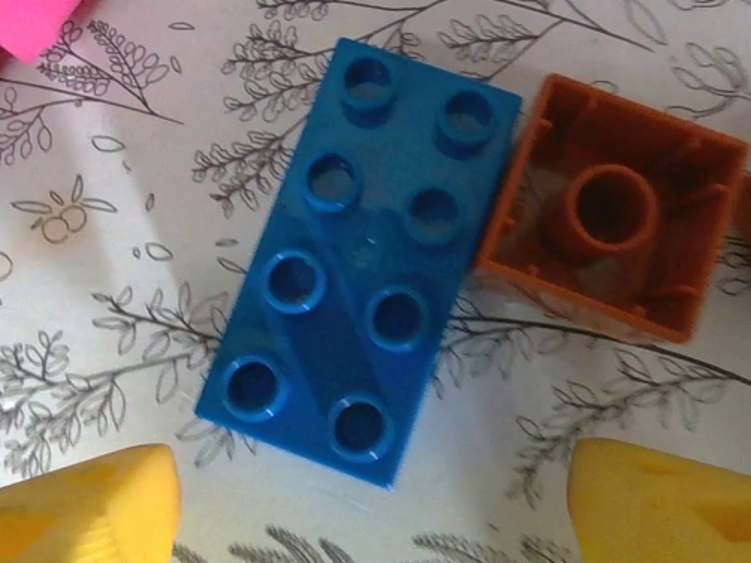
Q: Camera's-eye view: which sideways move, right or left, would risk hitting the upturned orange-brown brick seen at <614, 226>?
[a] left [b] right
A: b
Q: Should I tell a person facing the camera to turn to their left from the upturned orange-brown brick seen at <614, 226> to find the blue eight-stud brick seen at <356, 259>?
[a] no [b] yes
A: a
